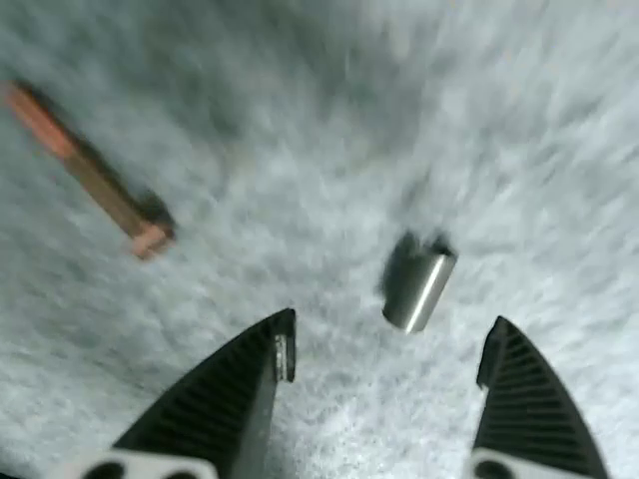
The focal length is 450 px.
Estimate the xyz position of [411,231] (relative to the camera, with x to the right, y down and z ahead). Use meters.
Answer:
(0.031, -0.003, 0.169)

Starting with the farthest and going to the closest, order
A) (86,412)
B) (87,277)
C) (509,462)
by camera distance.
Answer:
1. (86,412)
2. (87,277)
3. (509,462)

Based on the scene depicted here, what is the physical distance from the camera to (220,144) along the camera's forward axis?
15.9cm

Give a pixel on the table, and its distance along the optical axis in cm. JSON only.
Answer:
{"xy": [559, 149], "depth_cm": 15.8}

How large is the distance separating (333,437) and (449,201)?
122mm

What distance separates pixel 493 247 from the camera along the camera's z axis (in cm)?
17.1

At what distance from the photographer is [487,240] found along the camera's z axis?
0.170 meters

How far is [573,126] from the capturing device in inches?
6.11

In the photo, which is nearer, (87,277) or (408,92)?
(408,92)

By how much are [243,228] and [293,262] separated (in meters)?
0.023

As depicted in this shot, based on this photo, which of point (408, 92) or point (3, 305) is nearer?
point (408, 92)

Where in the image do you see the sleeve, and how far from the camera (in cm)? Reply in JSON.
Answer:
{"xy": [418, 288], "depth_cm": 17.1}

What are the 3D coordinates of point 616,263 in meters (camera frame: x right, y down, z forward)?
(0.109, 0.009, 0.172)

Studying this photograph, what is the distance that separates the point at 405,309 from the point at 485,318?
3.5 centimetres

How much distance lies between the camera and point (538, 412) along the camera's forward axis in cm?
8.8

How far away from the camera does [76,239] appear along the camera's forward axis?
174mm

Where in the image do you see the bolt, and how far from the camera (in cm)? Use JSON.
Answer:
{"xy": [94, 175], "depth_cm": 15.8}

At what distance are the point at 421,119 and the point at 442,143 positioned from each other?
11 mm

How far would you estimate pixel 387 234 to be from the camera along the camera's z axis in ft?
0.558

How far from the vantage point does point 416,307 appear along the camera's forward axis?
17.3 cm
